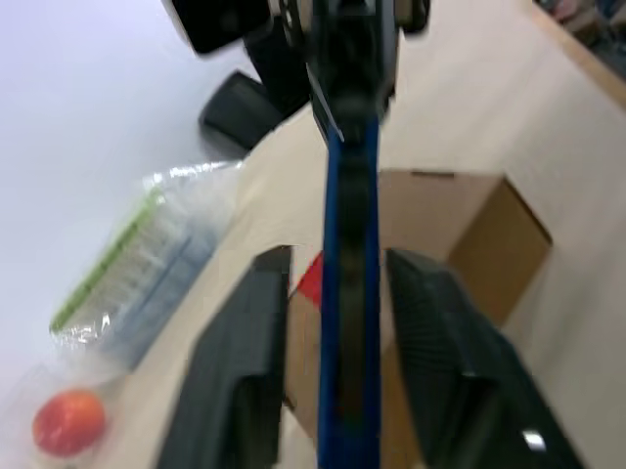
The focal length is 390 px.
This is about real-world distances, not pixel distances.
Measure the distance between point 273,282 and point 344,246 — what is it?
0.081 ft

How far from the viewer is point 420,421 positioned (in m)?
0.075

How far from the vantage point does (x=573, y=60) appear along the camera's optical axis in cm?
31.0

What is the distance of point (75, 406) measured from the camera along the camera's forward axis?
48.9cm

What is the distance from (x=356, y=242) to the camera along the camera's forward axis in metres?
0.095

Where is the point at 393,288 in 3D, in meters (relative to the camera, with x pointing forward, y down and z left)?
(0.094, 0.013, -0.020)

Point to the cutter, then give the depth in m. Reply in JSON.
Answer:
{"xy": [347, 293], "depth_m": 0.090}

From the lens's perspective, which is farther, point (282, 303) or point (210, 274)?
point (210, 274)

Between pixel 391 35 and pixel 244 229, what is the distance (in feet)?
1.690

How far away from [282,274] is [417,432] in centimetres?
4.2

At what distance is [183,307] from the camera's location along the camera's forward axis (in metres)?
0.560

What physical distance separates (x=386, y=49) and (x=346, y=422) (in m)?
0.096

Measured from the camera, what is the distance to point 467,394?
0.199ft

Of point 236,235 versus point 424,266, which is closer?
point 424,266

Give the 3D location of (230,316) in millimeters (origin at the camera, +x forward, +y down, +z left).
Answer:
(68, 14, 14)

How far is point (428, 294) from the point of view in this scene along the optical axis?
7.3 centimetres

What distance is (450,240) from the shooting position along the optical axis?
175mm

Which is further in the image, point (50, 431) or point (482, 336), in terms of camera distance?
point (50, 431)
